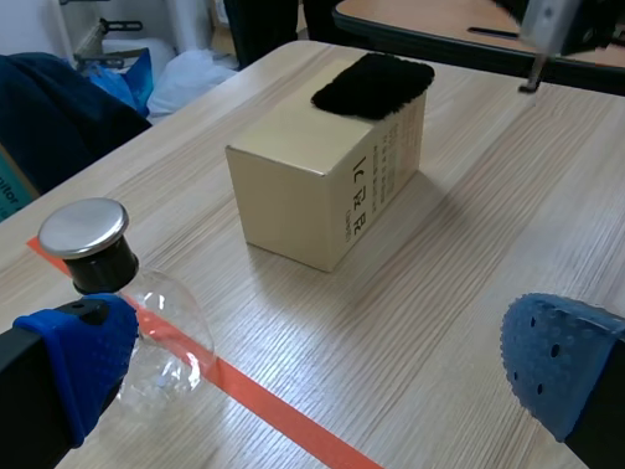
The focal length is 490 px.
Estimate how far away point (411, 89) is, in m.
0.401
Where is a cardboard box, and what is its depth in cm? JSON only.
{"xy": [318, 174], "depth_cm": 35.2}
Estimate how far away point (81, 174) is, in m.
0.580
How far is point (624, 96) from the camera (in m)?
0.578
